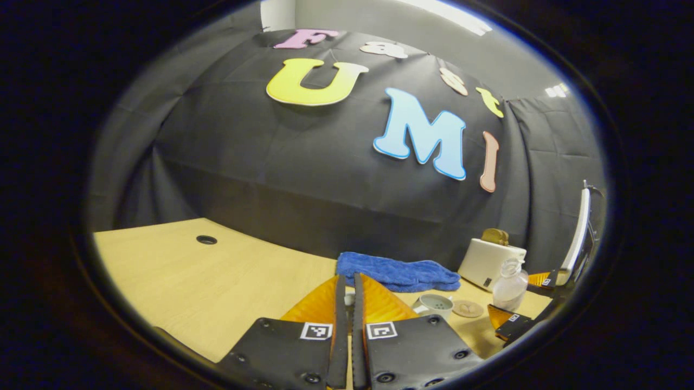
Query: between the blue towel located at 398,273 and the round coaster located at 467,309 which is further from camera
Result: the blue towel
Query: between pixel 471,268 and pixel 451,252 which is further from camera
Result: pixel 451,252
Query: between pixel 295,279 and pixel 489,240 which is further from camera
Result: pixel 489,240
